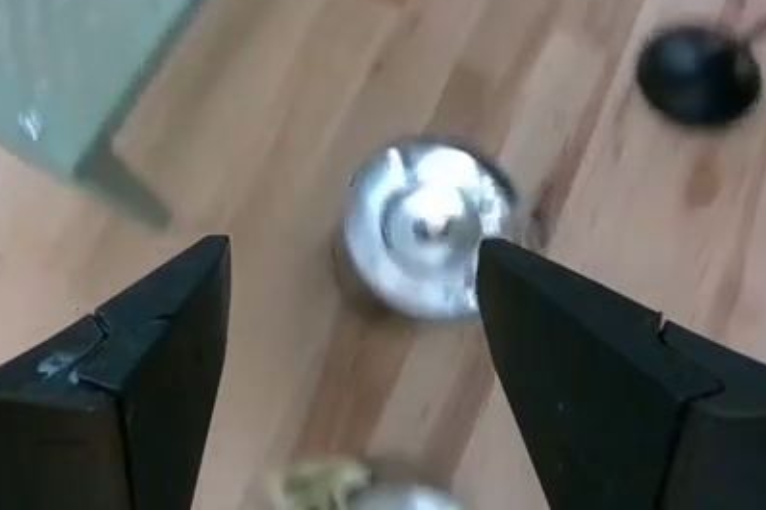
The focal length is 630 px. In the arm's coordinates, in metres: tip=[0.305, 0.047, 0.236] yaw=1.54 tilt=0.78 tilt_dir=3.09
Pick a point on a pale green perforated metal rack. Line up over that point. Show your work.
Pale green perforated metal rack: pixel (14, 6)
Going straight down, the gripper lands at: (312, 394)
Offset right in the image ≈ -0.119 m
Offset up in the image ≈ 0.126 m
Image right, in the arm's axes = (cos(yaw), sin(yaw)) = (cos(1.54), sin(1.54)) = (0.031, 1.000)
Image up, in the arm's axes = (-sin(yaw), cos(yaw)) = (-1.000, 0.031)
Move = offset right · image right + offset up · image up = -0.119 · (0.031, 1.000) + 0.126 · (-1.000, 0.031) = (-0.130, -0.115) m
Target = tip + move = (0.305, 0.047) + (-0.130, -0.115) = (0.175, -0.068) m
Distance to move = √((-0.130)² + (-0.115)²) = 0.174 m
Lined up already (within 0.02 m)? 0.174 ≥ 0.02, so no
